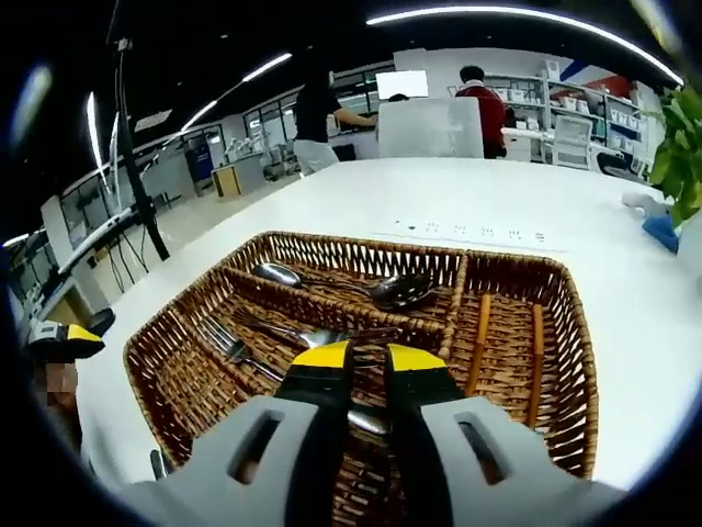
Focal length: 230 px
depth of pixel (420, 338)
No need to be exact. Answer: About 14 centimetres
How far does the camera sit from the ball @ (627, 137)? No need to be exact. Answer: I don't see any ball in this image.
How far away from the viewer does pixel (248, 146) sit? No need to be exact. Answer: About 462 centimetres
